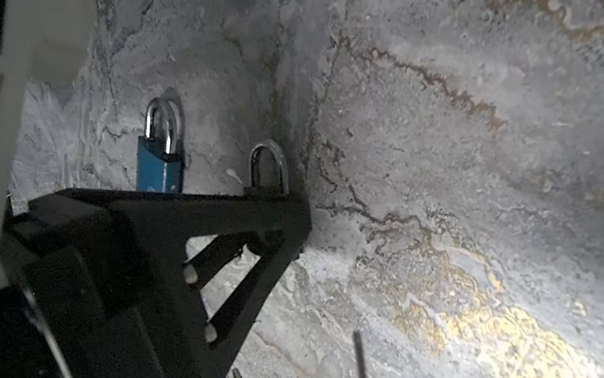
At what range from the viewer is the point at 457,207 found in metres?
0.149

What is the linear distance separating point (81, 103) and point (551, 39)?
375 mm

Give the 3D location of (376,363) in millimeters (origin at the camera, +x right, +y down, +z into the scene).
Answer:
(31, 68, 187)

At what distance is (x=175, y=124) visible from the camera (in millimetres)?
285

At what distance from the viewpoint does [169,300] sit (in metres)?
0.149

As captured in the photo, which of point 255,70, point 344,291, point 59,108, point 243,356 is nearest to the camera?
point 344,291

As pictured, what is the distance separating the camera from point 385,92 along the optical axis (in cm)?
16.8

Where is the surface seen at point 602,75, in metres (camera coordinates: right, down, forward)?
(0.077, -0.028, 0.110)

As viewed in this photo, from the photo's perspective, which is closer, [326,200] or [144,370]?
[144,370]

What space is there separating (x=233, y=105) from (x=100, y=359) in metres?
0.139

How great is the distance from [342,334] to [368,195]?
2.41 inches

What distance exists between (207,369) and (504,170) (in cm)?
11.3

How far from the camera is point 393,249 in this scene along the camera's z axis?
0.173m

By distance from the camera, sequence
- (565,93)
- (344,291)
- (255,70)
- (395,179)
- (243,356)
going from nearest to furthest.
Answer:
(565,93), (395,179), (344,291), (255,70), (243,356)

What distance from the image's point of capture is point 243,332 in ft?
0.580

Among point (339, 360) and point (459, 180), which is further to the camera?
point (339, 360)

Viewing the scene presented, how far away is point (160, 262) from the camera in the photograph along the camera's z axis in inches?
5.80

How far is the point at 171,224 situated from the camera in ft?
0.511

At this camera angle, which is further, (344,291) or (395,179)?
(344,291)

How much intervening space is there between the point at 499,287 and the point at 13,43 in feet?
0.495

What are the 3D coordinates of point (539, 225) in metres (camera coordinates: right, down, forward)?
(0.070, 0.010, 0.127)

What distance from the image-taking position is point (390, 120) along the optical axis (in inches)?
6.59

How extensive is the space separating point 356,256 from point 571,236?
88mm
